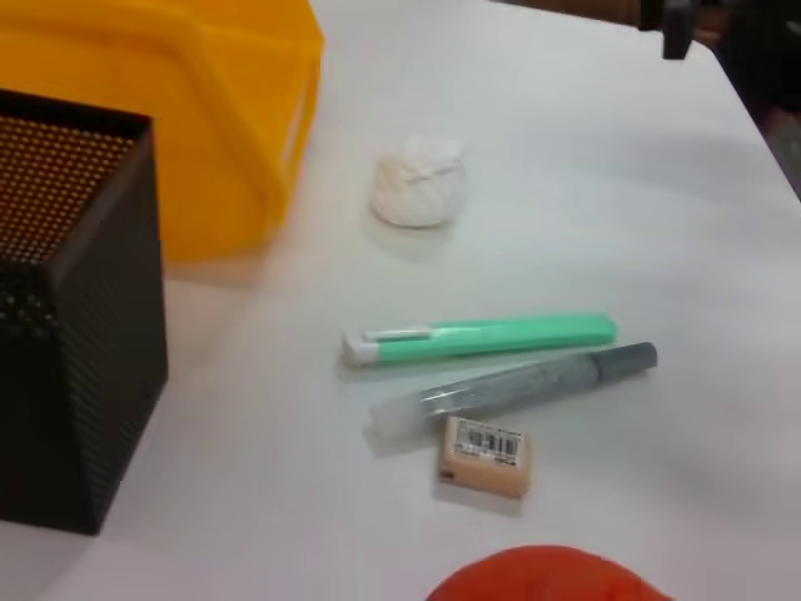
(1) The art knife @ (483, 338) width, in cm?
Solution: 1.4 cm.
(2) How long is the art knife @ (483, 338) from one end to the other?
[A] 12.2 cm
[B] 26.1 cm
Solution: [A] 12.2 cm
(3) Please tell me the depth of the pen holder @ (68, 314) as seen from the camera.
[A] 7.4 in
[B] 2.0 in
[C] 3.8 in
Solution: [A] 7.4 in
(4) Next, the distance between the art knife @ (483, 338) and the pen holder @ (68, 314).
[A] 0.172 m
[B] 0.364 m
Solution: [A] 0.172 m
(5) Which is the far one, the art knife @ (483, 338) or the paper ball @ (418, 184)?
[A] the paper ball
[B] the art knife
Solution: [A] the paper ball
